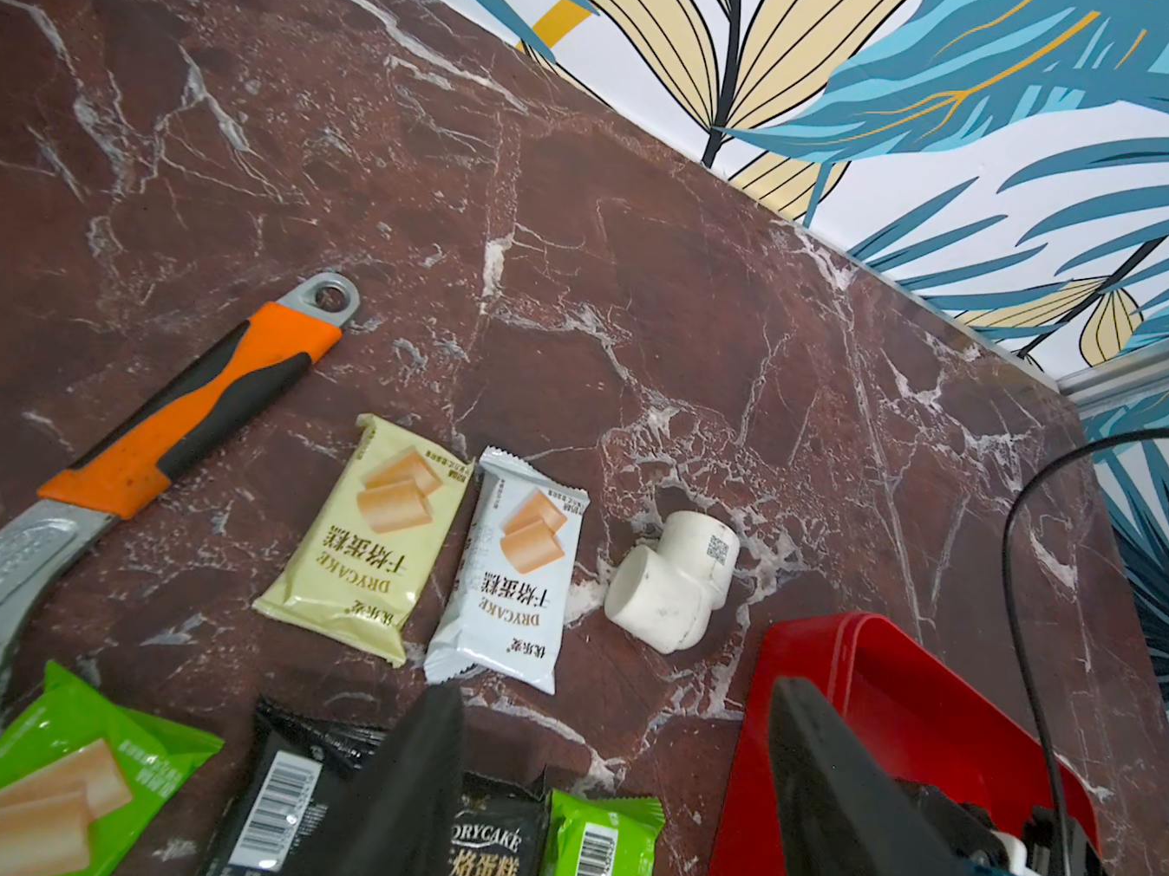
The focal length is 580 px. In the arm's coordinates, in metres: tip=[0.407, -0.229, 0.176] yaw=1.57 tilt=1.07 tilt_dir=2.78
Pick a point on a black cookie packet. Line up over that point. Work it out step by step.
Black cookie packet: at (307, 754)
Where the gripper would land: (377, 705)
Offset right in the picture ≈ -0.022 m
Offset up in the picture ≈ -0.013 m
Picture right, in the arm's axes = (cos(yaw), sin(yaw)) = (cos(1.57), sin(1.57)) = (0.001, 1.000)
Picture up, in the arm's axes = (-sin(yaw), cos(yaw)) = (-1.000, 0.001)
Move = offset right × picture right + offset up × picture up = -0.022 × (0.001, 1.000) + (-0.013) × (-1.000, 0.001) = (0.013, -0.022) m
Goal = tip + move = (0.407, -0.229) + (0.013, -0.022) = (0.420, -0.251) m
Distance to move = √(0.013² + (-0.022)²) = 0.026 m
Lined up before the move (within 0.02 m)? 0.026 ≥ 0.02, so no
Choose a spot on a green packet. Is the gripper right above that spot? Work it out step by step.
Green packet: at (602, 833)
Where the gripper would land: (377, 705)
Offset right in the picture ≈ 0.086 m
Offset up in the picture ≈ -0.040 m
Picture right, in the arm's axes = (cos(yaw), sin(yaw)) = (cos(1.57), sin(1.57)) = (0.001, 1.000)
Picture up, in the arm's axes = (-sin(yaw), cos(yaw)) = (-1.000, 0.001)
Move = offset right × picture right + offset up × picture up = 0.086 × (0.001, 1.000) + (-0.040) × (-1.000, 0.001) = (0.040, 0.086) m
Goal = tip + move = (0.407, -0.229) + (0.040, 0.086) = (0.447, -0.143) m
Distance to move = √(0.040² + 0.086²) = 0.095 m
Lined up (within 0.02 m)? 0.095 ≥ 0.02, so no
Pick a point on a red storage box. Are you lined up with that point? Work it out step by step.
Red storage box: at (937, 736)
Where the gripper would land: (377, 705)
Offset right in the picture ≈ 0.318 m
Offset up in the picture ≈ -0.015 m
Picture right, in the arm's axes = (cos(yaw), sin(yaw)) = (cos(1.57), sin(1.57)) = (0.001, 1.000)
Picture up, in the arm's axes = (-sin(yaw), cos(yaw)) = (-1.000, 0.001)
Move = offset right × picture right + offset up × picture up = 0.318 × (0.001, 1.000) + (-0.015) × (-1.000, 0.001) = (0.015, 0.318) m
Goal = tip + move = (0.407, -0.229) + (0.015, 0.318) = (0.422, 0.089) m
Distance to move = √(0.015² + 0.318²) = 0.318 m
Lined up (within 0.02 m)? 0.318 ≥ 0.02, so no
